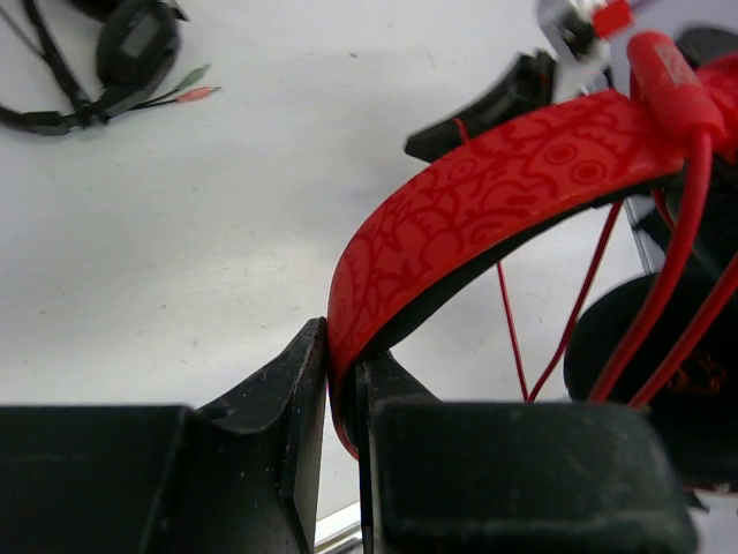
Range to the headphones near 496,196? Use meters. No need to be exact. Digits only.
0.09
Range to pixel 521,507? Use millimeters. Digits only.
31
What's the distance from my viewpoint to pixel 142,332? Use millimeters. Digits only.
410
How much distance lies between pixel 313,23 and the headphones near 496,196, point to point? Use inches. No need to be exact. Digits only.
21
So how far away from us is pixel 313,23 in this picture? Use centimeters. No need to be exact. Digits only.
52
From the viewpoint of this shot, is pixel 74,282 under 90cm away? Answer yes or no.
Yes.
